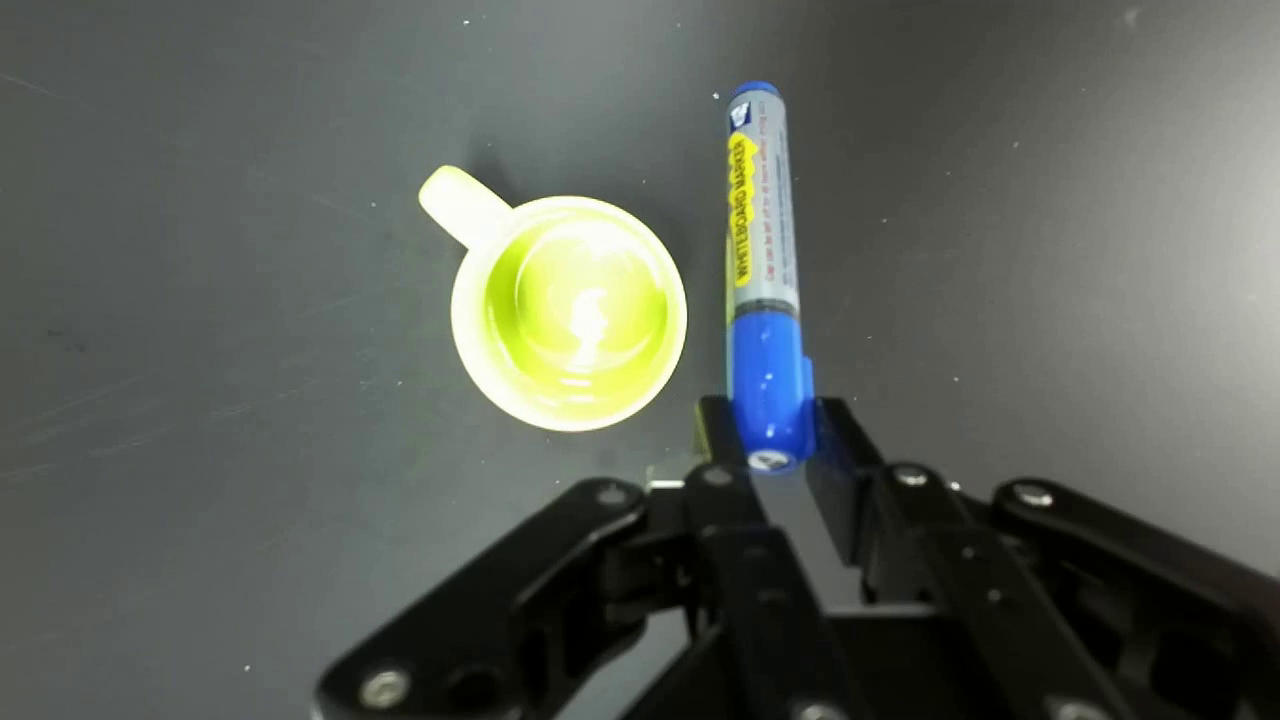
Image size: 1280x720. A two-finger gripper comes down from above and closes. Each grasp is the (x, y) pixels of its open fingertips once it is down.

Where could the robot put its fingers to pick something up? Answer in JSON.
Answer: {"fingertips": [[554, 180], [686, 361]]}

